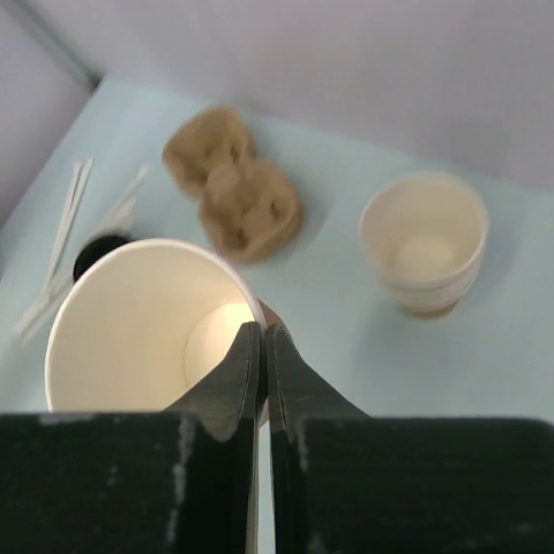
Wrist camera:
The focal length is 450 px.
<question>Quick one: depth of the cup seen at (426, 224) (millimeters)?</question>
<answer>330</answer>
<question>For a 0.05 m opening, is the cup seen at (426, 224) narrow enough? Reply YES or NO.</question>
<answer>NO</answer>
